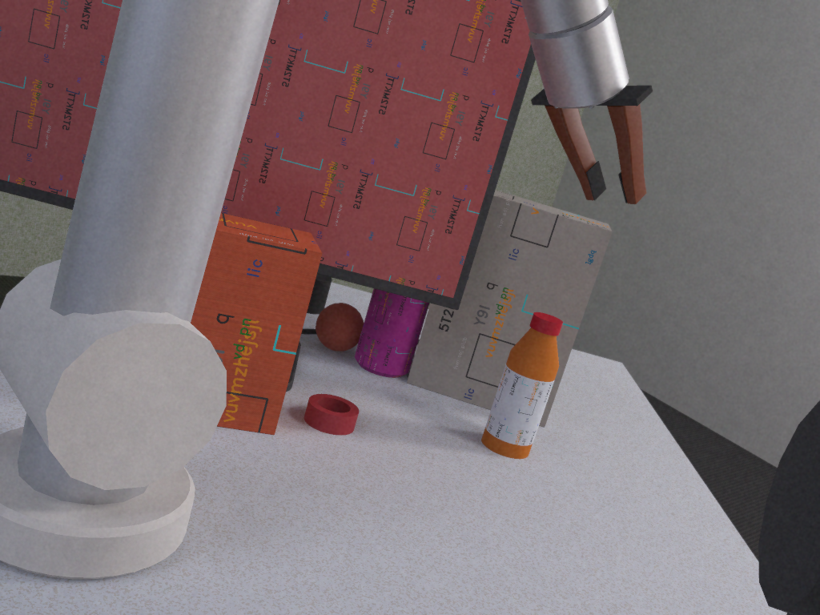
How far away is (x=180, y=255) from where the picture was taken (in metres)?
0.517

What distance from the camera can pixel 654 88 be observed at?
13.756ft

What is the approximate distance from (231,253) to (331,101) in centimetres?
23.0

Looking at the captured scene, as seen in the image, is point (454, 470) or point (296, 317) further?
point (454, 470)

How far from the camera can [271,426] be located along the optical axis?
2.581 ft

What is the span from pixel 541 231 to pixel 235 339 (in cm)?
36.7

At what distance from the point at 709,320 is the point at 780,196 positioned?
1.950 ft

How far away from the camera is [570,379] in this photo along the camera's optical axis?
1213 millimetres

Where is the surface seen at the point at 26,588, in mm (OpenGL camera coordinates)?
(-217, -159, -509)

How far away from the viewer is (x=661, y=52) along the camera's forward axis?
4.174 metres

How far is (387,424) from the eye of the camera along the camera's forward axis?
0.887m

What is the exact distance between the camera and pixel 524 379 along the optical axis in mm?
872

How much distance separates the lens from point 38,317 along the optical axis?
530mm

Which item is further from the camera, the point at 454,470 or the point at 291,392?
the point at 291,392

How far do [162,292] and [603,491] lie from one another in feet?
1.719

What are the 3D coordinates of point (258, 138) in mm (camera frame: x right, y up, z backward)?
(-150, 167, -888)

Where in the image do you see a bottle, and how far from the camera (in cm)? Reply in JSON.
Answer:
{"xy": [524, 389], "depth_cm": 87.4}

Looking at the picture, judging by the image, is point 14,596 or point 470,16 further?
point 470,16
